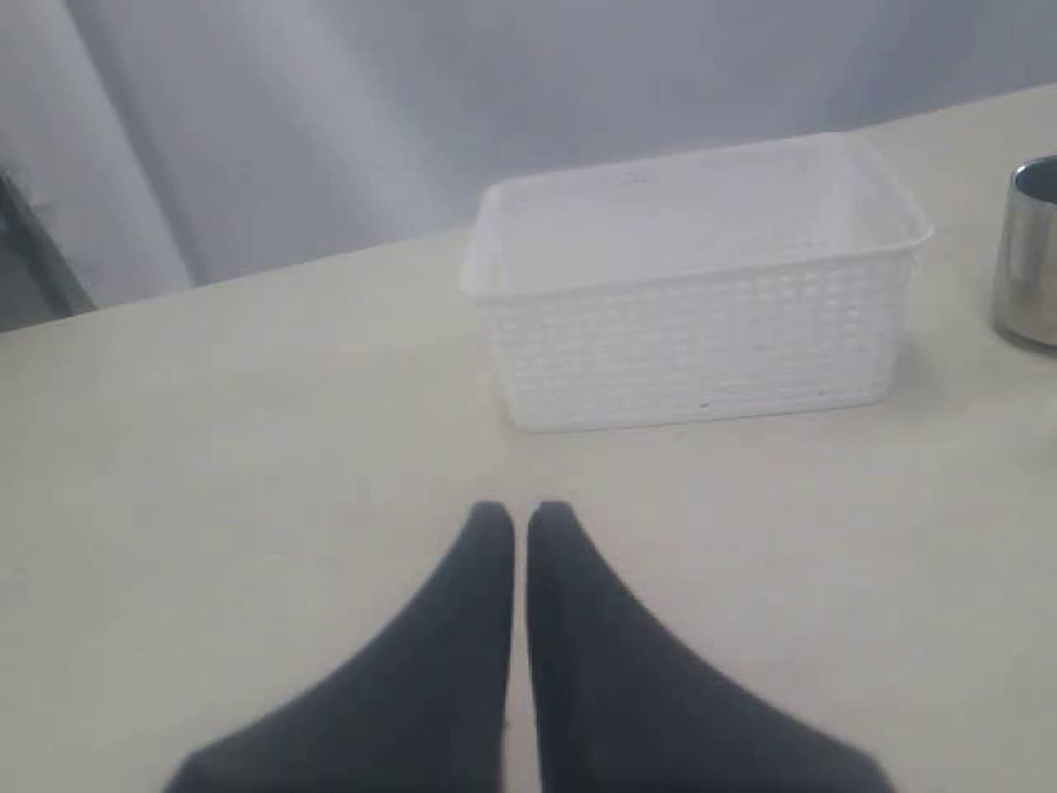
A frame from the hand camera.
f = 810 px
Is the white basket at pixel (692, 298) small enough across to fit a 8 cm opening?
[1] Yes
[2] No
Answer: [2] No
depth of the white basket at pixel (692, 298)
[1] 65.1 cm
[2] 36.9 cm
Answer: [2] 36.9 cm
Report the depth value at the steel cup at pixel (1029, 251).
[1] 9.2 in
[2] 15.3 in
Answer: [2] 15.3 in
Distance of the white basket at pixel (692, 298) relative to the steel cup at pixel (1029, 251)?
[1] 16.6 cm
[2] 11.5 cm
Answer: [1] 16.6 cm
